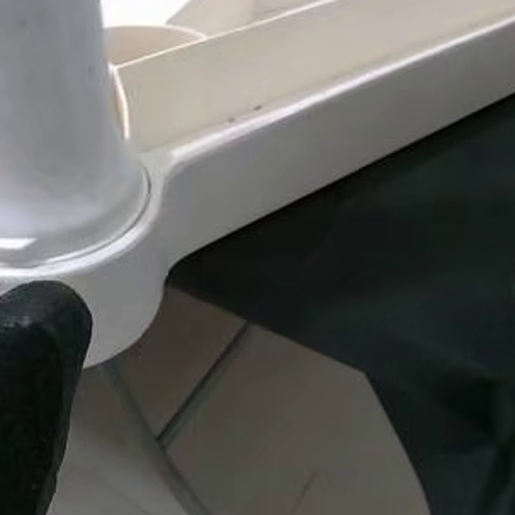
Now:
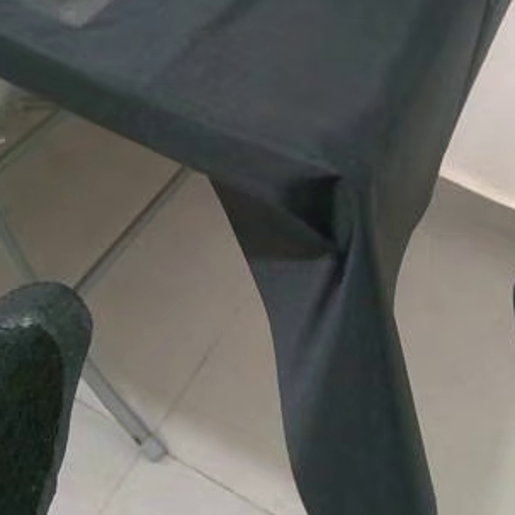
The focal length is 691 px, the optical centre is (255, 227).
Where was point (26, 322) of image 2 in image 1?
on the gripper
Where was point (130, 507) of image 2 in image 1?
out of view
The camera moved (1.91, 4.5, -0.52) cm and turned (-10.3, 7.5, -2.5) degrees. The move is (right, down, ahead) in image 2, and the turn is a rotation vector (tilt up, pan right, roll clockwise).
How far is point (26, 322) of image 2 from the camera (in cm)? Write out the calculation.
Match in image 1: it moves with the camera, so can't triangulate
Depth by eye ≈ 8.2 cm
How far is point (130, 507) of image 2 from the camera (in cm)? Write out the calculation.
Match in image 1: out of view, so can't triangulate
Depth by eye ≈ 78.3 cm
